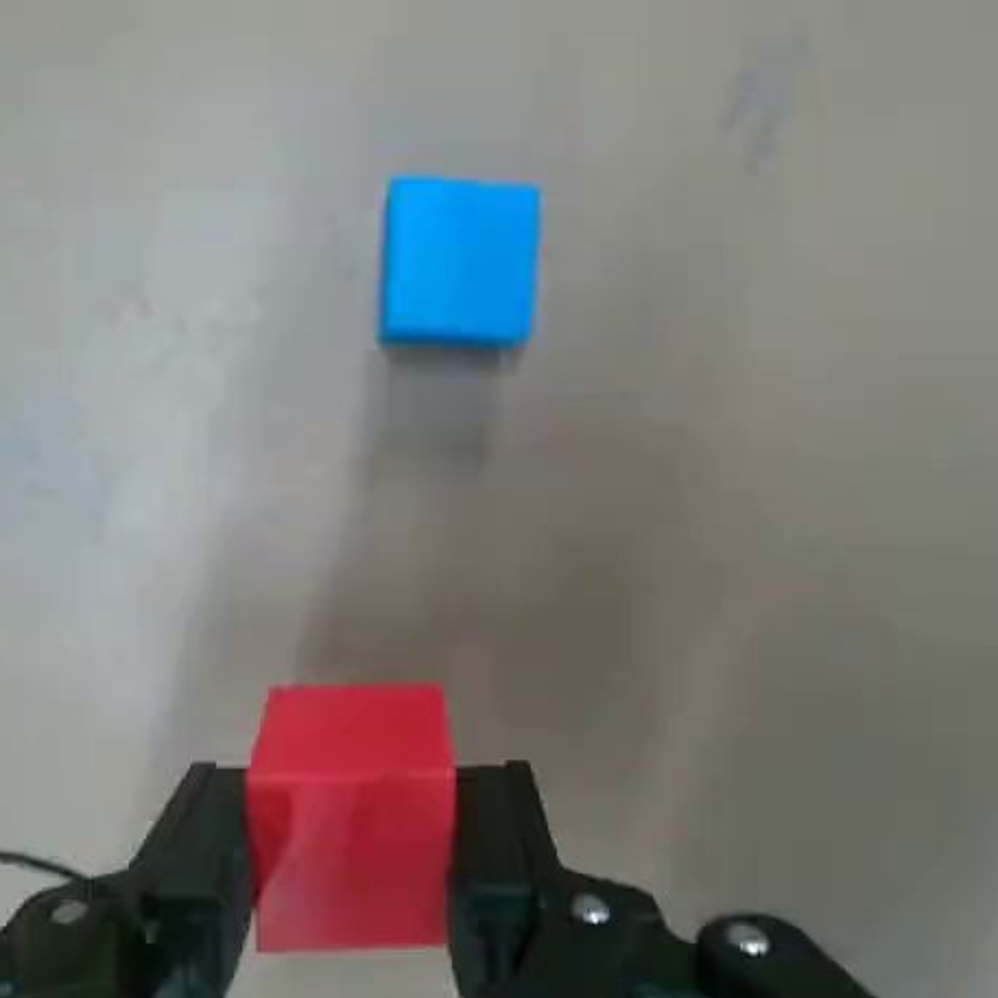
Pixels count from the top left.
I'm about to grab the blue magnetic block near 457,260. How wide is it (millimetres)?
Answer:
37
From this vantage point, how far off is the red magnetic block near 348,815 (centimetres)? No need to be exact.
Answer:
13
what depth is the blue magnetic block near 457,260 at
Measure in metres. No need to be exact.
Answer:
0.19
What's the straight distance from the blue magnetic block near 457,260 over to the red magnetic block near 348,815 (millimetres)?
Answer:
127
